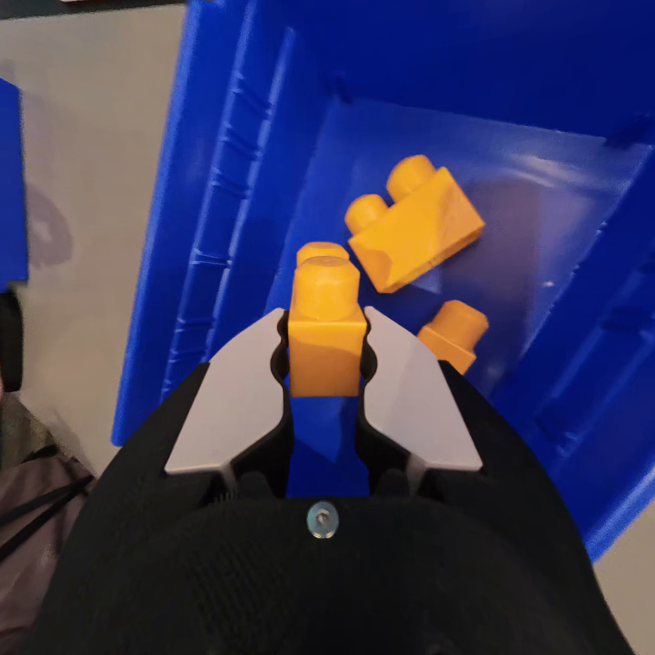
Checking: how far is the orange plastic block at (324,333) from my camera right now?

~11.2 cm

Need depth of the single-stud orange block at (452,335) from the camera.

~15.1 cm

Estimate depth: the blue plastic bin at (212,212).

~16.3 cm

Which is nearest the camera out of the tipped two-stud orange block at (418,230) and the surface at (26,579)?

the tipped two-stud orange block at (418,230)

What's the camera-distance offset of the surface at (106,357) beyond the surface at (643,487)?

~28.8 cm

